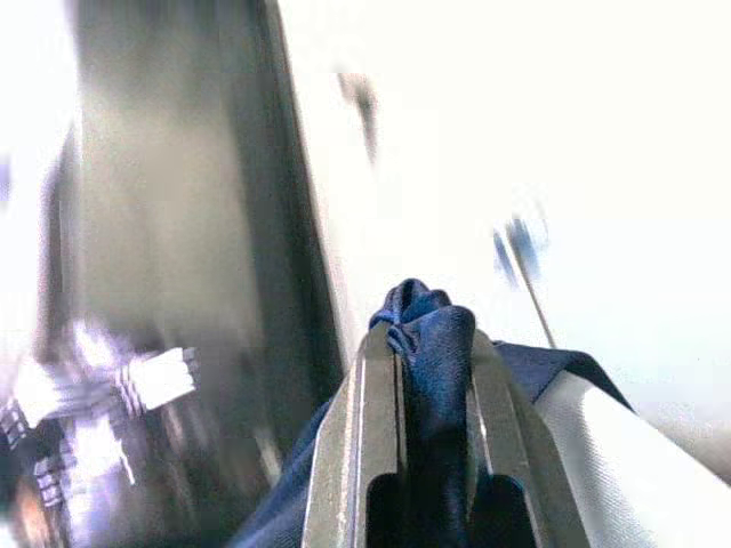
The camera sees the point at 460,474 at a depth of 7.3 cm.
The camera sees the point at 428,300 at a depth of 10.5 cm.
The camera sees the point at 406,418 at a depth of 7.8 cm.
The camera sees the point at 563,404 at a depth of 9.8 cm.
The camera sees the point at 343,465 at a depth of 6.6 cm.
